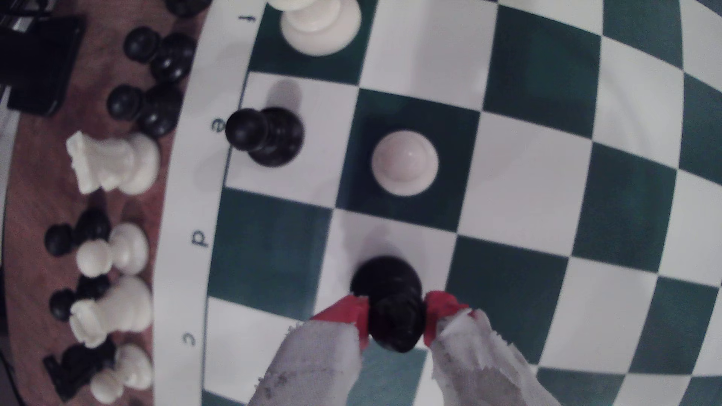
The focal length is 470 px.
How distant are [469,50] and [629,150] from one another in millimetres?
61

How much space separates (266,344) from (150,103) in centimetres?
8.8

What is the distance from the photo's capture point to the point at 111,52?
0.14 metres

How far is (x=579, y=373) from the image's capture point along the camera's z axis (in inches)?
5.34

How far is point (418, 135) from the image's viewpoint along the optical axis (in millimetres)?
131

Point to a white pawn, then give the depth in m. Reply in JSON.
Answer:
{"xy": [404, 162], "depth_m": 0.128}

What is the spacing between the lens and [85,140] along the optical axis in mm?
109

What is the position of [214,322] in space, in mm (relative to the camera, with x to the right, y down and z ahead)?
(-55, 37, 144)

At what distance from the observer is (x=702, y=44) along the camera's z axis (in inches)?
4.84

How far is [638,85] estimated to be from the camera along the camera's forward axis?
0.419 ft

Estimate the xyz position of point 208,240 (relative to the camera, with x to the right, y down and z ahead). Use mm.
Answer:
(-56, 9, 143)

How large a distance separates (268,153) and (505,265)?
78 millimetres

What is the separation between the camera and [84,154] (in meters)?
0.11

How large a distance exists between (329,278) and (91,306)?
0.08 meters

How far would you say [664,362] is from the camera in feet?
0.43

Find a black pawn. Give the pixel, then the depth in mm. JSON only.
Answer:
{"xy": [267, 134], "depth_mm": 115}
